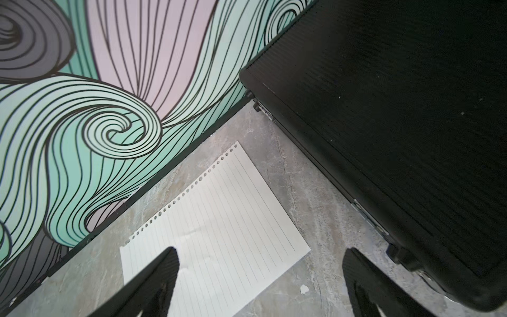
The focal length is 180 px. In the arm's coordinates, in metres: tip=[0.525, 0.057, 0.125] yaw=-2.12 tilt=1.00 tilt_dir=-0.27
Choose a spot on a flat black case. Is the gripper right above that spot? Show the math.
Flat black case: at (397, 123)
Going straight down, the gripper lands at: (300, 258)
Gap right in the picture ≈ 0.101 m
Gap up in the picture ≈ 0.092 m
Picture right, in the arm's axes = (cos(yaw), sin(yaw)) = (cos(-2.12), sin(-2.12)) = (-0.522, -0.853)
Picture up, in the arm's axes = (-sin(yaw), cos(yaw)) = (0.853, -0.522)
Move = gap right · picture right + gap up · picture up = 0.101 · (-0.522, -0.853) + 0.092 · (0.853, -0.522) = (0.026, -0.134) m
Target = tip + move = (0.525, 0.057) + (0.026, -0.134) = (0.551, -0.077) m
Distance to move = √(0.026² + (-0.134)²) = 0.136 m
Lined up (within 0.02 m)? 0.136 ≥ 0.02, so no
